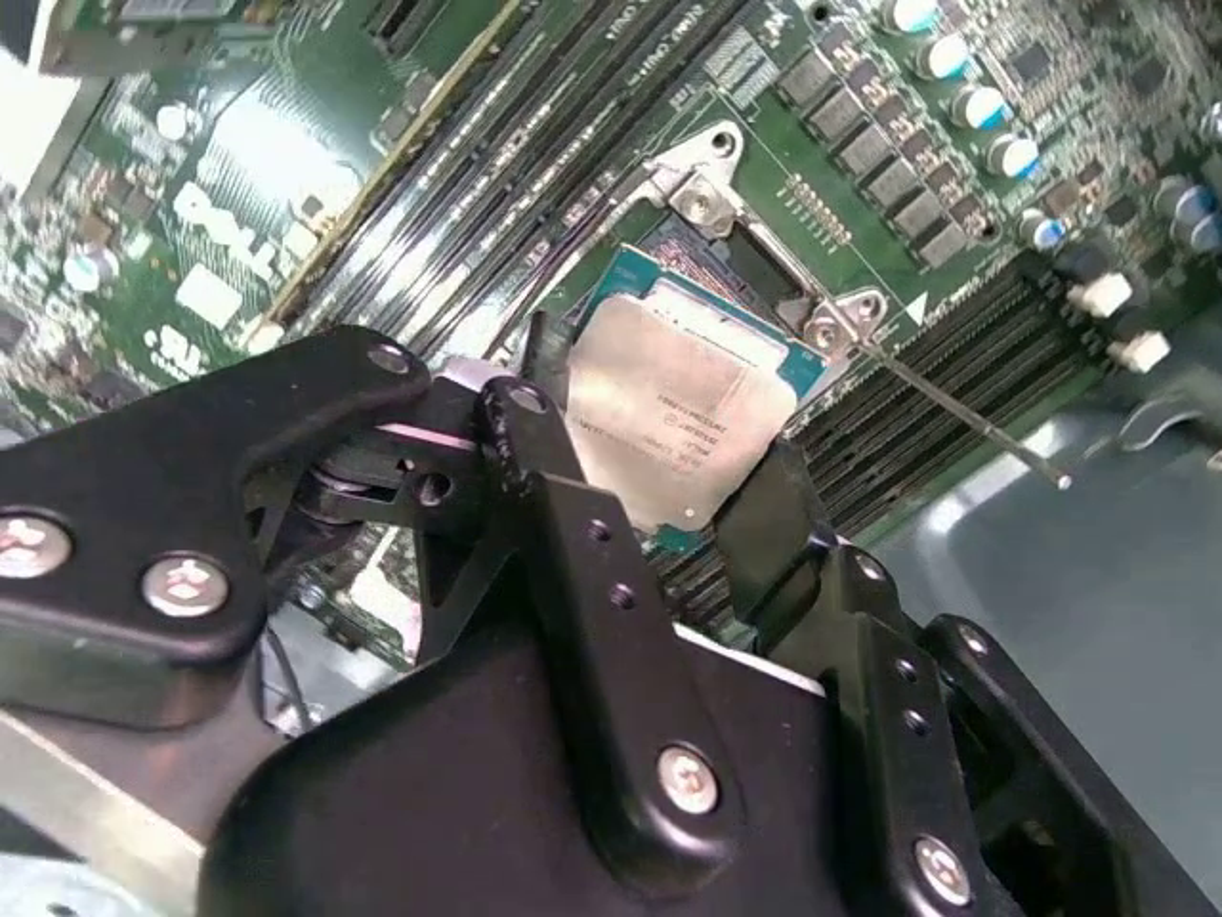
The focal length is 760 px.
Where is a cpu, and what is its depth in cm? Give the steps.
Position in the image: (686, 392)
Edges: (572, 345), (760, 458)
Apparent size = √((760 - 572)² + (458 - 345)²) = 219 px
Physical size ≈ 4.3 cm
Distance = focal length × physical size / apparent size = 760 × 4.3 / 219 = 14.9 cm
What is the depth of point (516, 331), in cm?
19.7
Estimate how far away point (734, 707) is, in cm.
8.2
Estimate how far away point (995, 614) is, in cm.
19.0
